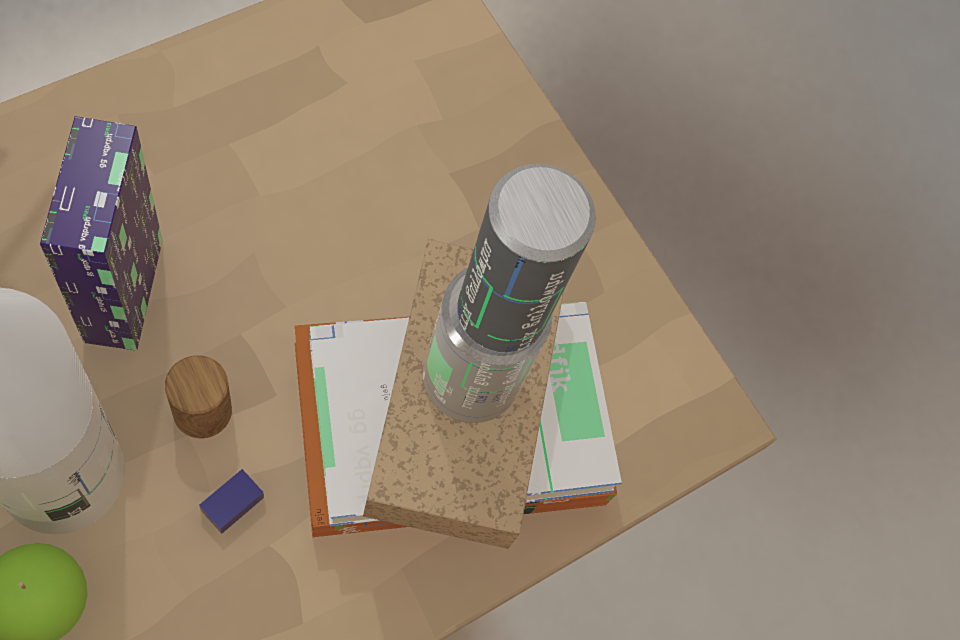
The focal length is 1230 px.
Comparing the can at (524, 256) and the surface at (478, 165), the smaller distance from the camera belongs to the can at (524, 256).
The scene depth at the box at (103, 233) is 76.2 cm.
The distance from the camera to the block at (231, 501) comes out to 86.7 cm.
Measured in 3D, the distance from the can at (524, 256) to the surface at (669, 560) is 114.3 cm.
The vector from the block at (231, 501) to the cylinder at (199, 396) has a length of 8.0 cm.
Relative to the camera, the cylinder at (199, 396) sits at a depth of 84.6 cm.
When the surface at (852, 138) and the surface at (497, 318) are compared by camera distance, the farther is the surface at (852, 138).
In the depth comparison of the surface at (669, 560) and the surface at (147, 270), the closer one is the surface at (147, 270).
